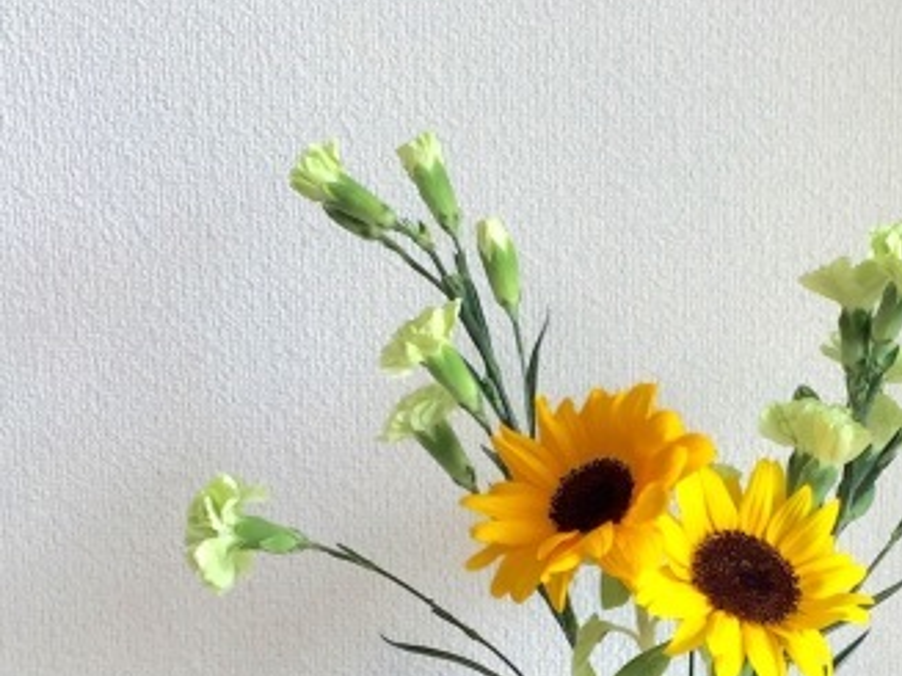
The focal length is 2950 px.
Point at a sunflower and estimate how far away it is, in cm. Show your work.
Pixel: (583, 492)
Endpoints: (470, 567), (679, 418)
Apparent size = √((679 - 470)² + (567 - 418)²) = 257 px
Real size ≈ 11.0 cm
Depth = focal length × real size / apparent size = 2950 × 11.0 / 257 = 126.3 cm
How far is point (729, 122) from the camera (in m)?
1.416
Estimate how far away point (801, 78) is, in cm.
141.1
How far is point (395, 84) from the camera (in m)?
1.406
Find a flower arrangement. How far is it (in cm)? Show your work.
Pixel: (652, 498)
Endpoints: (213, 481), (900, 580)
Apparent size = √((900 - 213)² + (580 - 481)²) = 694 px
Real size ≈ 30.0 cm
Depth = focal length × real size / apparent size = 2950 × 30.0 / 694 = 127.5 cm
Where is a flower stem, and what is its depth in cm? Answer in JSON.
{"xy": [484, 644], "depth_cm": 133.9}
